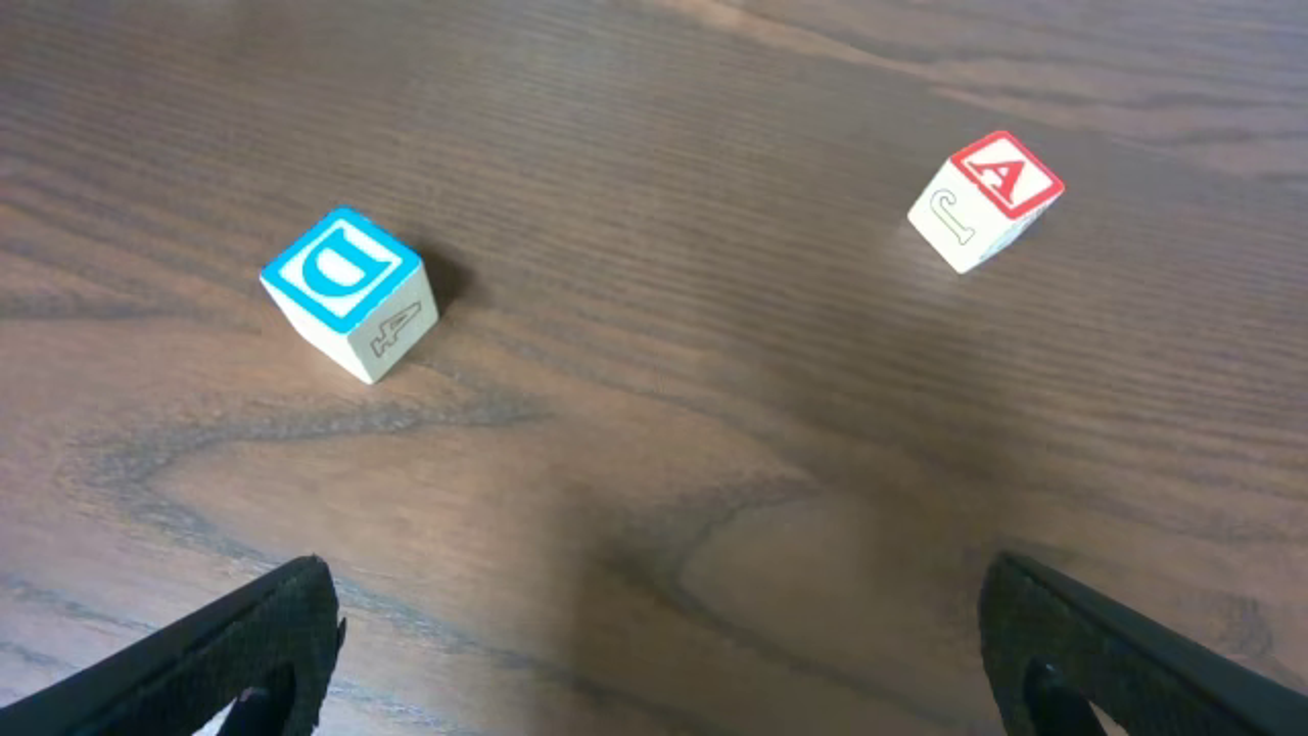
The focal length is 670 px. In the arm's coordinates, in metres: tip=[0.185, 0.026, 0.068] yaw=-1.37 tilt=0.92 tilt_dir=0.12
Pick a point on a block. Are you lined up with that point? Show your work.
Block: pixel (348, 285)
Where the gripper would land if it went straight down: (611, 652)
Error right in the picture ≈ -0.071 m
Error up in the picture ≈ 0.081 m
Picture right, in the arm's axes = (cos(yaw), sin(yaw)) = (cos(-1.37), sin(-1.37)) = (0.199, -0.980)
Picture up, in the arm's axes = (-sin(yaw), cos(yaw)) = (0.980, 0.199)
Move = error right * picture right + error up * picture up = -0.071 * (0.199, -0.980) + 0.081 * (0.980, 0.199) = (0.065, 0.086) m
Goal = tip + move = (0.185, 0.026) + (0.065, 0.086) = (0.250, 0.112) m
Distance to move = sqrt(0.065^2 + 0.086^2) = 0.108 m
Lined up (within 0.02 m)? 0.108 >= 0.02, so no
